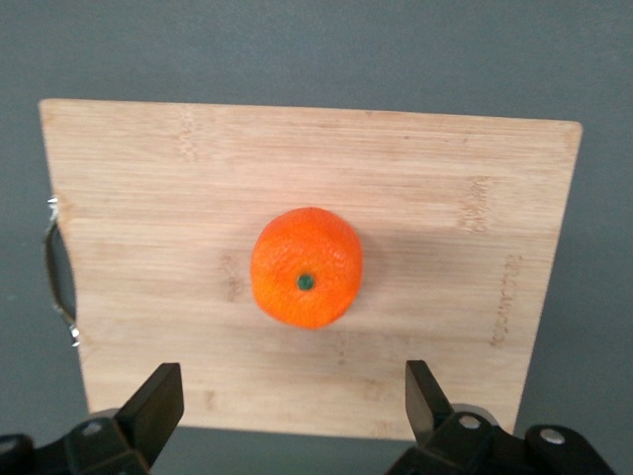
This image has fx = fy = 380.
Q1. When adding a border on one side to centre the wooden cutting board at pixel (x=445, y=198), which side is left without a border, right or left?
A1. Left.

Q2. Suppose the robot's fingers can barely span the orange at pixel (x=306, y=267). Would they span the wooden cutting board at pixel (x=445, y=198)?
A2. No.

